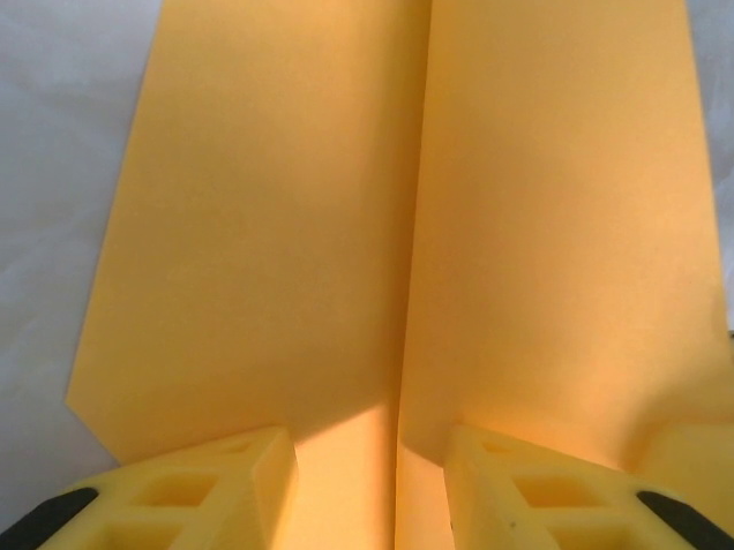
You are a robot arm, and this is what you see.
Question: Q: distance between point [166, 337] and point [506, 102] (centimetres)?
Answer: 8.3 cm

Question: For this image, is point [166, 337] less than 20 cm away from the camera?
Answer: yep

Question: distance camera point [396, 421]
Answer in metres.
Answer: 0.106 m

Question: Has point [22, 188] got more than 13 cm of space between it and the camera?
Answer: nope

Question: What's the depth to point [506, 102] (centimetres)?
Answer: 9.9 cm

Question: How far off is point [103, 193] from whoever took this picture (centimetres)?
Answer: 6.5 cm

